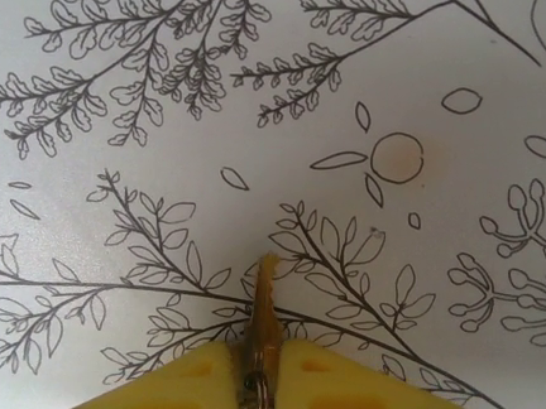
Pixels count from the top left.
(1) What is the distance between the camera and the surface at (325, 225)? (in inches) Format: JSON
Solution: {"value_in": 3.4}
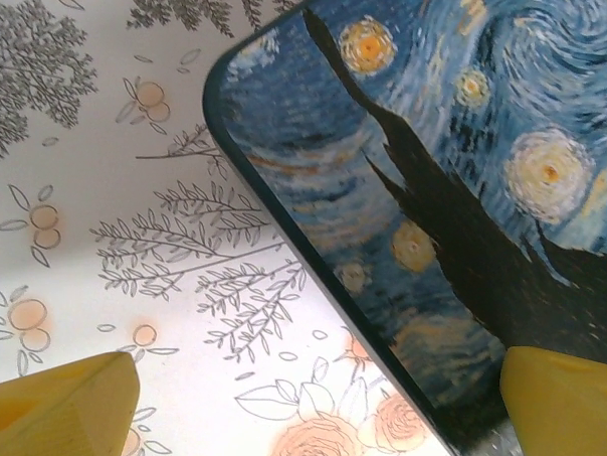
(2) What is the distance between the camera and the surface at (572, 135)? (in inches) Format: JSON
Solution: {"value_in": 3.8}
